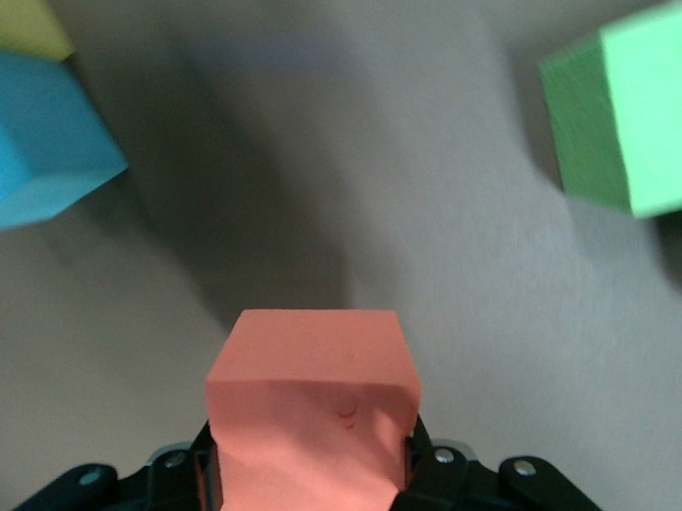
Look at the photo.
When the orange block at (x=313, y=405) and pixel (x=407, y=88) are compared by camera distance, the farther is pixel (x=407, y=88).
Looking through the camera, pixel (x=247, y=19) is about 19.8 centimeters away.
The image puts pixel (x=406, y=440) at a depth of 12.4 centimeters.
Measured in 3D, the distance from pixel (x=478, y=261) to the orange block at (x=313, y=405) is 12.5 centimeters.
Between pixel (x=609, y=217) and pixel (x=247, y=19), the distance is 19.3 centimeters.
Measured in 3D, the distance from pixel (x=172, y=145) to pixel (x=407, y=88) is 12.0 centimeters.
